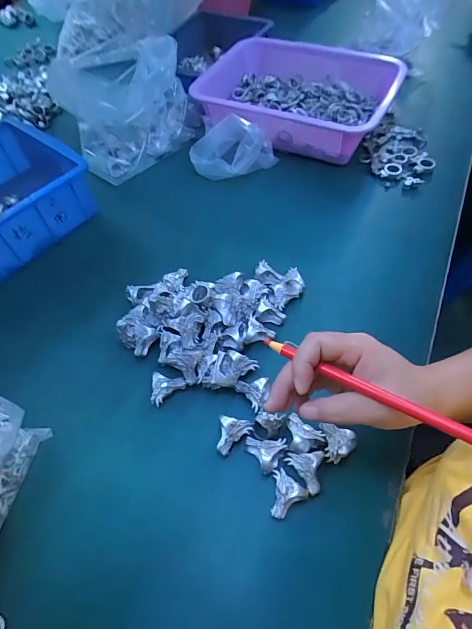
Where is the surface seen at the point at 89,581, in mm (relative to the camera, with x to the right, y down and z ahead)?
(-123, 224, 317)

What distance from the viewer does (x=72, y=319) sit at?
46.3 centimetres

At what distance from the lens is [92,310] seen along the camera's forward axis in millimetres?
473

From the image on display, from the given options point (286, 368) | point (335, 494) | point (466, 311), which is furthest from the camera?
point (466, 311)

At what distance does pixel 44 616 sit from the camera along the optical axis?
12.00 inches

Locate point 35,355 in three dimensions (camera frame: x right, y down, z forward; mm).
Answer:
(-231, 47, 434)

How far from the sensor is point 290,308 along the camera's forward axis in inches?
18.18

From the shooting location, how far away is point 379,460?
14.02 inches

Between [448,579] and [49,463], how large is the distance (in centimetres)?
34.8

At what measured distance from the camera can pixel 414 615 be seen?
0.22 m

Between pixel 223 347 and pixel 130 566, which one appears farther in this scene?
pixel 223 347

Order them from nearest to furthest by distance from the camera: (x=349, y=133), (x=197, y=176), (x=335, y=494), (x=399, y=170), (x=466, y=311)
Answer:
1. (x=335, y=494)
2. (x=349, y=133)
3. (x=399, y=170)
4. (x=197, y=176)
5. (x=466, y=311)

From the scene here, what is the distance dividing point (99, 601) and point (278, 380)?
0.23 m

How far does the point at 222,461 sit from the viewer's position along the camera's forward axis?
0.37m

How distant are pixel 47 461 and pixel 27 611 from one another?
0.12 m

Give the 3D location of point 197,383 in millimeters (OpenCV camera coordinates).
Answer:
(-41, 73, 400)

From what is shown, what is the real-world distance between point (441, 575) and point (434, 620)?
2.7cm

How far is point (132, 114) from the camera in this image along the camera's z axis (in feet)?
1.97

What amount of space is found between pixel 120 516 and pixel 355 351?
258mm

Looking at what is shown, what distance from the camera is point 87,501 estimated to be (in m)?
0.35

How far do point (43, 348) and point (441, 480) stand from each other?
415 millimetres

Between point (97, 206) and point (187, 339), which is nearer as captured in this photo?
point (187, 339)
